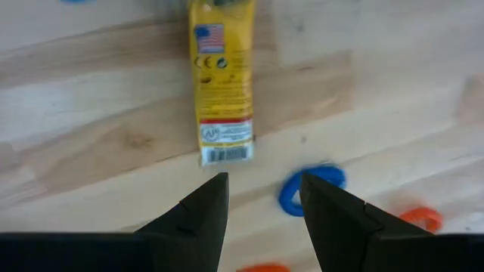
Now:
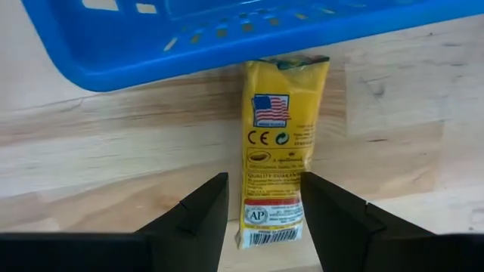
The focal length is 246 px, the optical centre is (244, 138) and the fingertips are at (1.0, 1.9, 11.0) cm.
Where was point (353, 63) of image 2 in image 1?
[276, 3]
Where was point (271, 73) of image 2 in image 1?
[207, 6]
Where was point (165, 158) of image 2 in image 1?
[128, 97]
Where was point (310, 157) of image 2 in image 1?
[249, 80]
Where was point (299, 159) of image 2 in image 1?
[239, 80]
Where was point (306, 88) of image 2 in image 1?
[237, 18]
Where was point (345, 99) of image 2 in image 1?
[274, 34]
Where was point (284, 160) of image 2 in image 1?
[227, 82]
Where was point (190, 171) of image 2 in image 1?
[152, 107]
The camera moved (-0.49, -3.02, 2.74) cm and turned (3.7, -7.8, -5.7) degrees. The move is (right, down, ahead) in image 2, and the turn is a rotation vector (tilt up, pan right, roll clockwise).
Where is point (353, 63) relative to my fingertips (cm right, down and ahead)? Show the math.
In image 1: (276, 3)
Lens distortion: small
Corrected for the turn = (276, 3) rotated by (-3.7, 7.8, 5.7) degrees = (322, 25)
Parallax in y = 25 - 63 = -38 px
Pixels from centre = 25 - 138 = -113 px
Depth = (focal length × move down - pixels from centre × move ahead) / parallax = (246 × (-3.02) - (-113) × 2.74) / (-38) = (-742.92 - (-309.62)) / (-38) = -433.3 / (-38) = 11.4 cm
Right of the camera = (x - centre x) × depth / focal length = (353 - 244) × 11.4 / 246 = 5.1 cm
Down from the camera = (y - centre y) × depth / focal length = (63 - 138) × 11.4 / 246 = -3.5 cm
From the fingertips = (right, down, depth) - fingertips = (5.1, -3.5, 11.4) - (1.0, 1.9, 11.0) = (4.1, -5.4, 0.4) cm
Between the fingers? no
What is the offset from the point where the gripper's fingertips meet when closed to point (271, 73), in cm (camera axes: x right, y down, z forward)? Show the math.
In image 1: (207, 6)
Lens distortion: small
Corrected for the turn = (207, 6) rotated by (-3.7, 7.8, 5.7) degrees = (253, 25)
Parallax in y = 25 - 73 = -48 px
Pixels from centre = 25 - 138 = -113 px
Depth = (focal length × move down - pixels from centre × move ahead) / parallax = (246 × (-3.02) - (-113) × 2.74) / (-48) = (-742.92 - (-309.62)) / (-48) = -433.3 / (-48) = 9.0 cm
Right of the camera = (x - centre x) × depth / focal length = (271 - 244) × 9.0 / 246 = 1.0 cm
Down from the camera = (y - centre y) × depth / focal length = (73 - 138) × 9.0 / 246 = -2.4 cm
From the fingertips = (right, down, depth) - fingertips = (1.0, -2.4, 9.0) - (1.0, 1.9, 11.0) = (0.0, -4.3, -2.0) cm
Between the fingers? no
